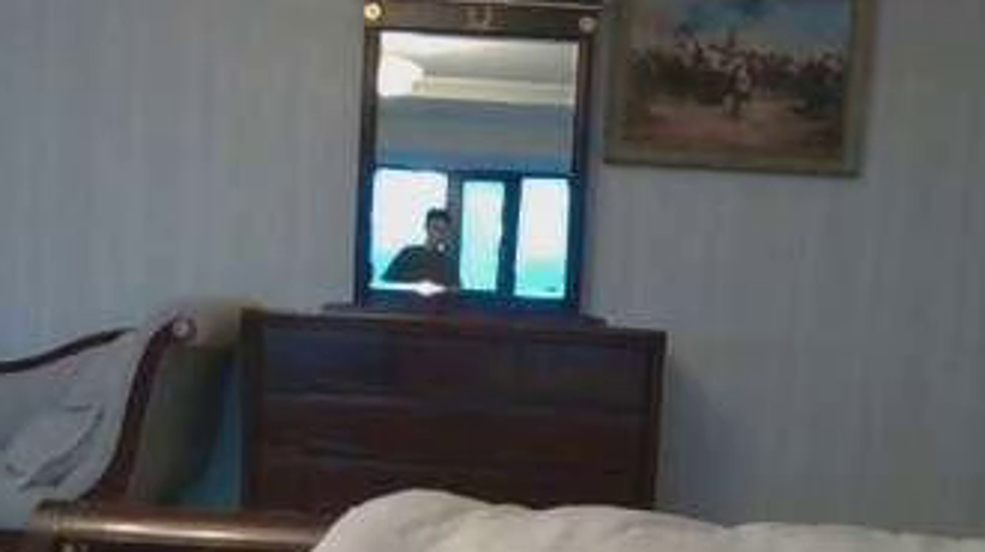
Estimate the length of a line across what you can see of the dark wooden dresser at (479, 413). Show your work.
Actual span ≈ 113.2 cm
Edge pixels: (243, 413), (658, 413)
Apparent span = 658 − 243 = 415 px
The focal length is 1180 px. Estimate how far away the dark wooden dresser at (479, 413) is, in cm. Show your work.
Depth = focal length × actual span ÷ apparent span = 1180 × 113.2 ÷ 415 = 321.9 cm
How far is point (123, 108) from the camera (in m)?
3.593
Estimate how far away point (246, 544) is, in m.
1.777
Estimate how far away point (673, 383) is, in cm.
373.3
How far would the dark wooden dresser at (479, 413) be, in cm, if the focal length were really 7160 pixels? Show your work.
Depth = focal length × actual span ÷ apparent span = 7160 × 113.2 ÷ 415 = 1953.0 cm
